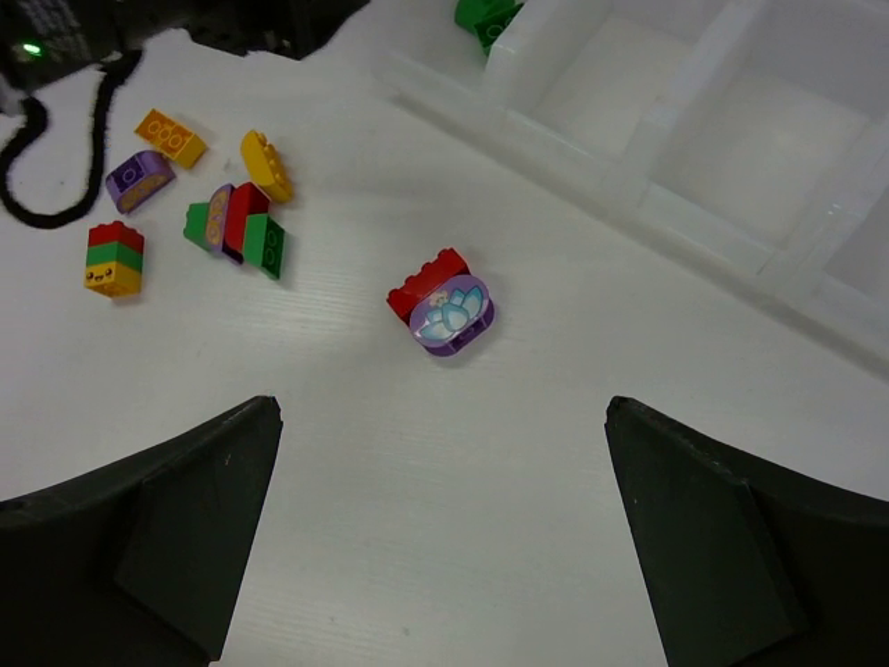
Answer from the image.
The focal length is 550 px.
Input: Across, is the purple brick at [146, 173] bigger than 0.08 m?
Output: Nope.
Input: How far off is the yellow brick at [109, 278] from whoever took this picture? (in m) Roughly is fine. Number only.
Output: 0.47
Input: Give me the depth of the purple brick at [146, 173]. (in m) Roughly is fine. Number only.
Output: 0.50
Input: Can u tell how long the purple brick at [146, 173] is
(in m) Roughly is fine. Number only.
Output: 0.06
